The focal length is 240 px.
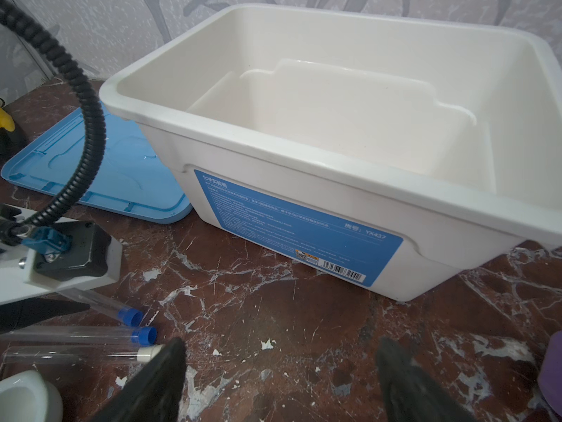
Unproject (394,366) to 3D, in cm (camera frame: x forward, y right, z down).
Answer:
(7.9, 3.8, 4.8)

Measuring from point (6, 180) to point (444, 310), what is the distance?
649 mm

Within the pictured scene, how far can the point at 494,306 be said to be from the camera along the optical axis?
251 mm

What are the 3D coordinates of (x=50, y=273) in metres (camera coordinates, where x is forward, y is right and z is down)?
(0.146, -0.144, 0.037)

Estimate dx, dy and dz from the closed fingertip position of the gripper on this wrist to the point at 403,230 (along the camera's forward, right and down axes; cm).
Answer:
(6.1, 8.1, -3.9)

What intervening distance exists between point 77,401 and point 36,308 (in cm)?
9.4

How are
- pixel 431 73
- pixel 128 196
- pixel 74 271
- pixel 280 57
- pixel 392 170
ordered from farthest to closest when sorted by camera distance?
pixel 128 196
pixel 280 57
pixel 431 73
pixel 74 271
pixel 392 170

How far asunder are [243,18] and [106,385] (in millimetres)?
405

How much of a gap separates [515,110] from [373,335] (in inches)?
8.69

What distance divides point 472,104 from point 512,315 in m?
0.212

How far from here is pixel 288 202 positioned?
18.7 cm

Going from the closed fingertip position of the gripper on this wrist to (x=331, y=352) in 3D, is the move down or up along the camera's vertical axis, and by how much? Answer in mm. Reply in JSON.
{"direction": "down", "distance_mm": 78}

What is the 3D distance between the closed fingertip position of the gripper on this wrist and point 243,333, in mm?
166

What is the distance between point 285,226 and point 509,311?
0.249 meters

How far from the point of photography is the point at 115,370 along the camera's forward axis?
22.6cm

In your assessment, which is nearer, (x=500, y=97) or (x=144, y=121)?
(x=144, y=121)

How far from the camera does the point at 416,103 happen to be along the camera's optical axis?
0.291m

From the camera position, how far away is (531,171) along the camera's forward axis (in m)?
0.155

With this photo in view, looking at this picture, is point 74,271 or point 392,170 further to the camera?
point 74,271

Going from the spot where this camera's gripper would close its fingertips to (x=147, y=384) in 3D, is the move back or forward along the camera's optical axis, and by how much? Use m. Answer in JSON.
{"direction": "back", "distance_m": 0.025}

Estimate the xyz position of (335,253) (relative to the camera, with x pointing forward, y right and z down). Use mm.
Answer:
(221, 50, 37)

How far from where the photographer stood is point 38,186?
14.33 inches

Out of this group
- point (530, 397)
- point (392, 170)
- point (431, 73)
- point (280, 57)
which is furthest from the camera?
point (280, 57)

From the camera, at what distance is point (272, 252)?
294 mm

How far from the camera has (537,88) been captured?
0.180 metres

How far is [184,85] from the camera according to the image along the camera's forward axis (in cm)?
25.2
